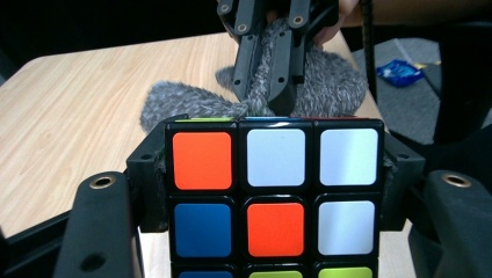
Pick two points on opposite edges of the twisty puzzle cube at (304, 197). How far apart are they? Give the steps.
Actual size ≈ 6.1 cm
Endpoints: (168, 197), (380, 197)
Size in pixels = 380 - 168 = 212 px
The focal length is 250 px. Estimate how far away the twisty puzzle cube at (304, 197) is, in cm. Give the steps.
Depth = focal length · actual size / size in pixels = 250 · 6.1 / 212 = 7.2 cm
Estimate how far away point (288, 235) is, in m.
0.072
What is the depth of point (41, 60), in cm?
49.7
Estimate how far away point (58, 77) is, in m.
0.441
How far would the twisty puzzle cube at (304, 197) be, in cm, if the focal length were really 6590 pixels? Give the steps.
Depth = focal length · actual size / size in pixels = 6590 · 6.1 / 212 = 189.6 cm
